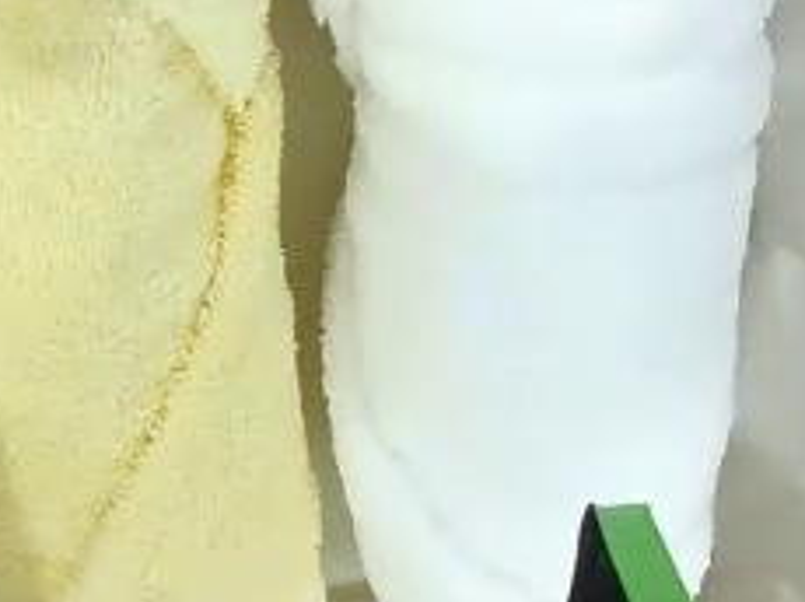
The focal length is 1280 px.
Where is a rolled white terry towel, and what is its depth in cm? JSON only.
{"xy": [554, 148], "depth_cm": 19.5}
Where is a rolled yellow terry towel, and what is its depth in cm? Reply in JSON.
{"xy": [36, 75], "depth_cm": 18.5}
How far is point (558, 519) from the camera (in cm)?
23.9
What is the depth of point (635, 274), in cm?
21.0
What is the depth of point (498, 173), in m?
0.201
